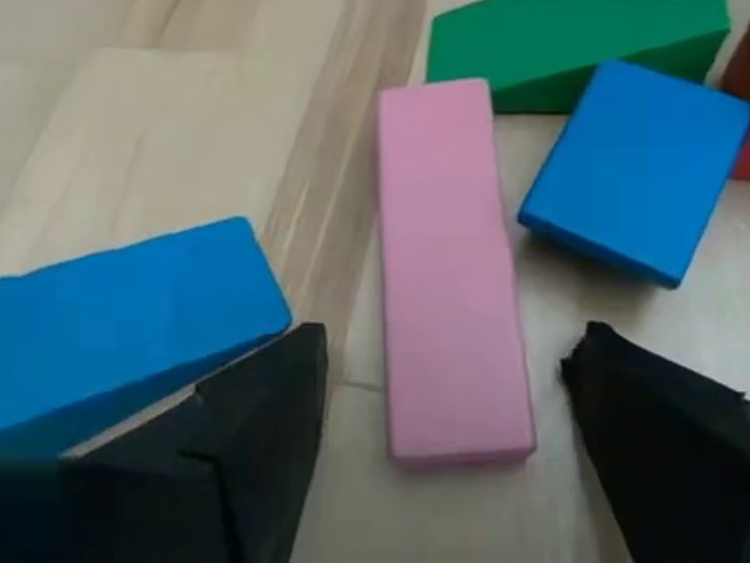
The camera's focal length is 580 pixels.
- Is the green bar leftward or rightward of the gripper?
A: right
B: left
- A
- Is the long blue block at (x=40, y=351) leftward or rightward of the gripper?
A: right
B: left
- B
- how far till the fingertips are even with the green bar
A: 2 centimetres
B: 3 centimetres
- B
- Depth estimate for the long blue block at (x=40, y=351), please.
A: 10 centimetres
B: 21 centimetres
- A
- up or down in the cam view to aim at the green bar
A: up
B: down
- A
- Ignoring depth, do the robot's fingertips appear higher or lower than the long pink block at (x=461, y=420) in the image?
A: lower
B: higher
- B
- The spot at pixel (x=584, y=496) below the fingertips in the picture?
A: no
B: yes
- B
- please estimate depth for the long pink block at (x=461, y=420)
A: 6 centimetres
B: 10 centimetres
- B
